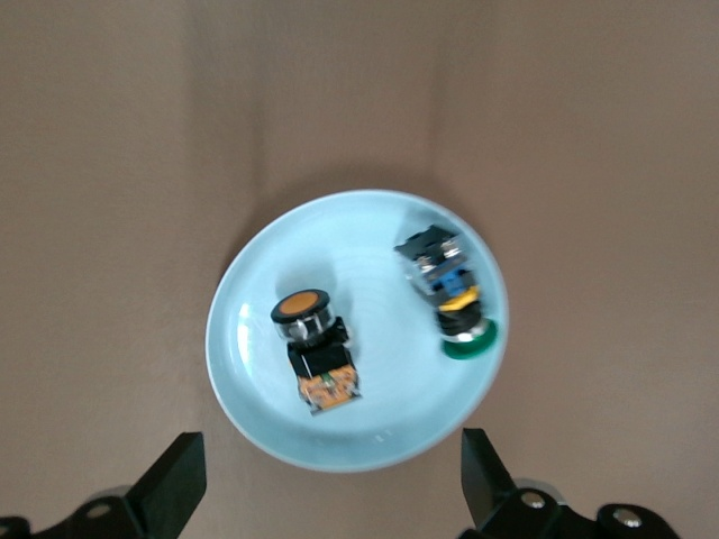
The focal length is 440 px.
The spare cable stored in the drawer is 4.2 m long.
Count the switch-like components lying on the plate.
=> Two
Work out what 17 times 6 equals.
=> 102
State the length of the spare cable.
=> 4.2 m
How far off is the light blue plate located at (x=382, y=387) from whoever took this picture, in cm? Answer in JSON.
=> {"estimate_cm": 29.9}
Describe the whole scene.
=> A round, pale blue plate sits on a plain brown surface with push-button style electrical parts resting on it. One part has an orange-topped round cap and the other has a green end with blue and yellow sections. Black gripper fingers reach in from the bottom corners.
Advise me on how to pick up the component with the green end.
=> Close the gripper gently across its sides and lift it straight up so it clears the plate's rim.
